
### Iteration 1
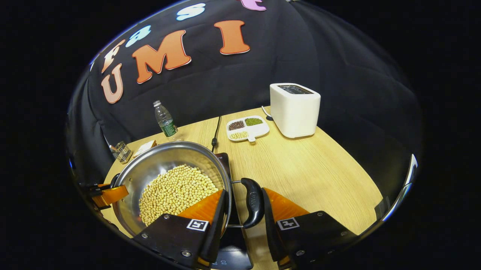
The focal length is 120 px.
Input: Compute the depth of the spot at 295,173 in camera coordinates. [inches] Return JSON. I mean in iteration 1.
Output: {"estimate_in": 10.4}
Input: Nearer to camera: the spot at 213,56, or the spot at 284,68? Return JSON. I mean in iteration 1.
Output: {"estimate": "spot at 213,56"}

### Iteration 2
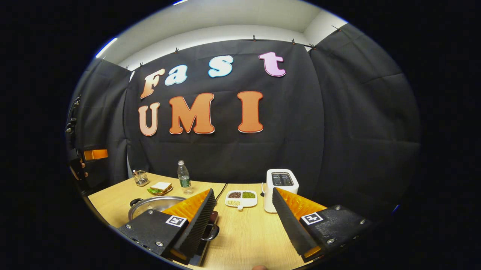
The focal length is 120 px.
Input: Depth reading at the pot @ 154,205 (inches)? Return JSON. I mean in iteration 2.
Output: {"estimate_in": 10.8}
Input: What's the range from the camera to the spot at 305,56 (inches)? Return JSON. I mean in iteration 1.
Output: {"estimate_in": 18.4}
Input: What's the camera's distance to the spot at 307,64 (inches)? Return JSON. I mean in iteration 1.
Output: {"estimate_in": 19.9}
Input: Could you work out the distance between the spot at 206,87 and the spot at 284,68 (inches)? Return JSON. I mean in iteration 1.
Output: {"estimate_in": 17.6}
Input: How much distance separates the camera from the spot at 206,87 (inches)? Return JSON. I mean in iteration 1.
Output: {"estimate_in": 21.8}
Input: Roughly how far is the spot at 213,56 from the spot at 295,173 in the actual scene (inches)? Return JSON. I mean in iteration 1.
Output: {"estimate_in": 25.4}
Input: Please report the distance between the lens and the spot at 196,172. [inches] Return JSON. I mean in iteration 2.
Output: {"estimate_in": 31.2}
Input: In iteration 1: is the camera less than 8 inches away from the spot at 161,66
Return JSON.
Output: {"estimate": false}
